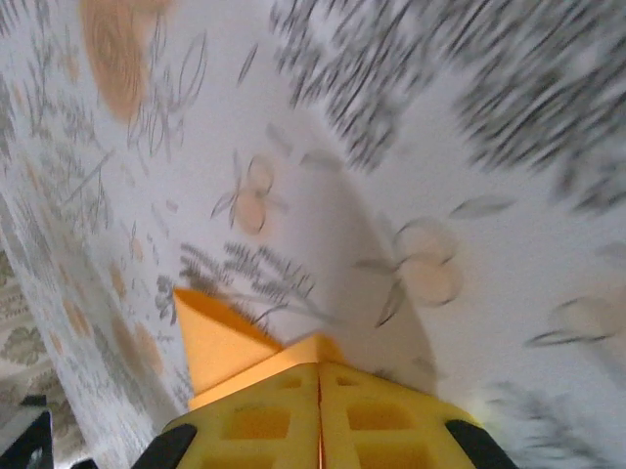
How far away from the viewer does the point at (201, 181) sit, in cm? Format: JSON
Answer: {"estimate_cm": 10.6}
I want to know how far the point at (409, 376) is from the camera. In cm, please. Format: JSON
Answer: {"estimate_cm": 7.4}
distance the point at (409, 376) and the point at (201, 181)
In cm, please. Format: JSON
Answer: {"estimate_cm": 7.3}
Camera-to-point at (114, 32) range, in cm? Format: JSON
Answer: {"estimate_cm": 11.6}
